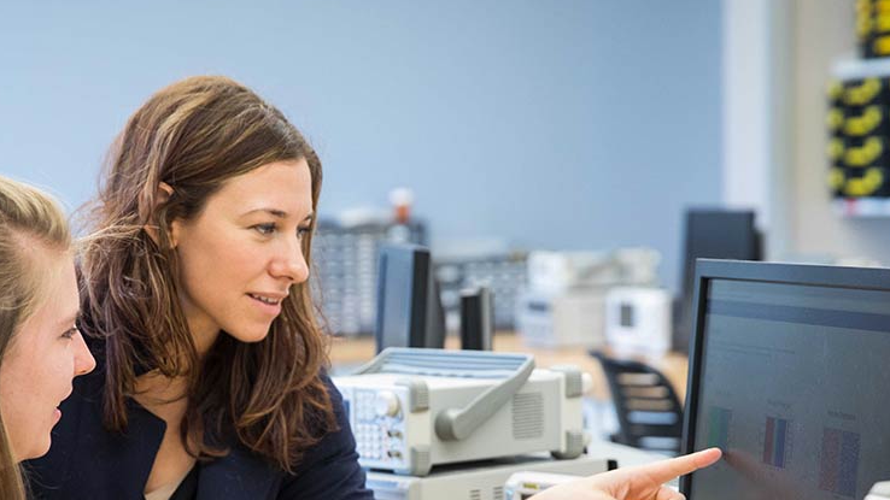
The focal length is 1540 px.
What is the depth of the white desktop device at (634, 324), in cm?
520.3
